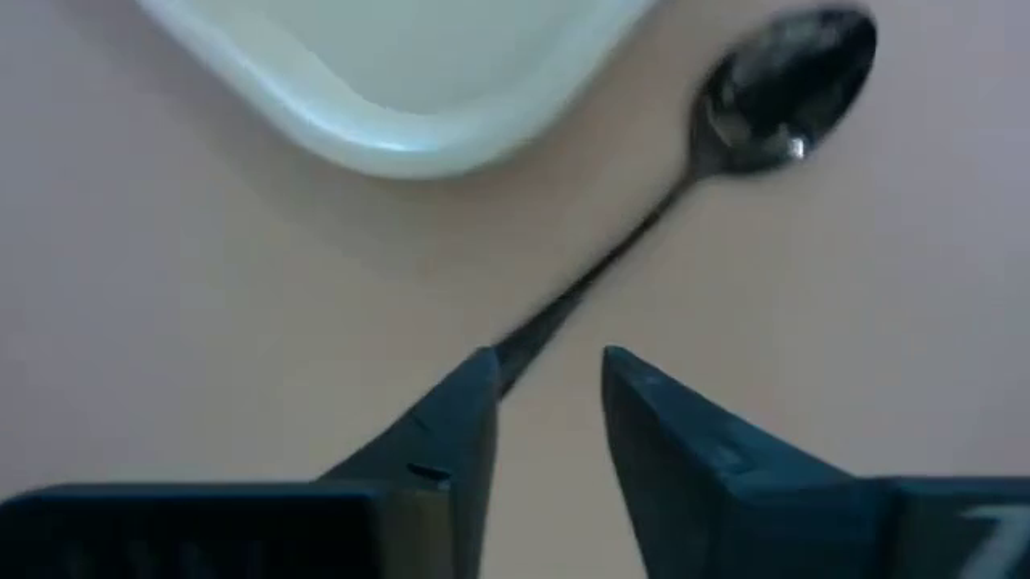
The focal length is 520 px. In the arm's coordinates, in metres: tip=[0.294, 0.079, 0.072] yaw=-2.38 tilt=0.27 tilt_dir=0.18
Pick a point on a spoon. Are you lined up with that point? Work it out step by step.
Spoon: pixel (778, 94)
Going straight down, the gripper lands at: (592, 294)
Error right in the image ~ 0.054 m
Error up in the image ~ 0.065 m
Image right, in the arm's axes = (cos(yaw), sin(yaw)) = (cos(-2.38), sin(-2.38)) = (-0.724, -0.690)
Image up, in the arm's axes = (-sin(yaw), cos(yaw)) = (0.690, -0.724)
Move = error right * image right + error up * image up = 0.054 * (-0.724, -0.690) + 0.065 * (0.690, -0.724) = (0.006, -0.084) m
Goal = tip + move = (0.294, 0.079) + (0.006, -0.084) = (0.300, -0.005) m
Length of the move = sqrt(0.006**2 + (-0.084)**2) = 0.084 m
Lined up (within 0.02 m)? 0.084 >= 0.02, so no
